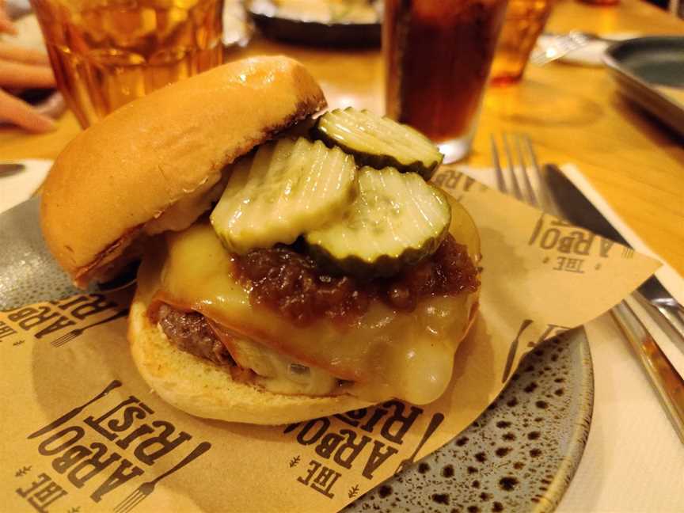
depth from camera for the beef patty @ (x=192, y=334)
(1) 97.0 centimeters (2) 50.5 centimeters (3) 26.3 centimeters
3
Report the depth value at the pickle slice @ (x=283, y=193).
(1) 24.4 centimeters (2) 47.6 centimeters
1
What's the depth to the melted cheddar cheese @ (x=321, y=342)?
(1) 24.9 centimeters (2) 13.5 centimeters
1
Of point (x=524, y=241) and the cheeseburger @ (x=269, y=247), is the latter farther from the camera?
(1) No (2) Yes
1
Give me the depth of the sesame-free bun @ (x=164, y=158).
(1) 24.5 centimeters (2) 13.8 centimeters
1
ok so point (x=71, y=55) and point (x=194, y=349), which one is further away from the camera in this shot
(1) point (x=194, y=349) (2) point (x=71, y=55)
2
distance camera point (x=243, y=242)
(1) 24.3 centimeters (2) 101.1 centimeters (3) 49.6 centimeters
1
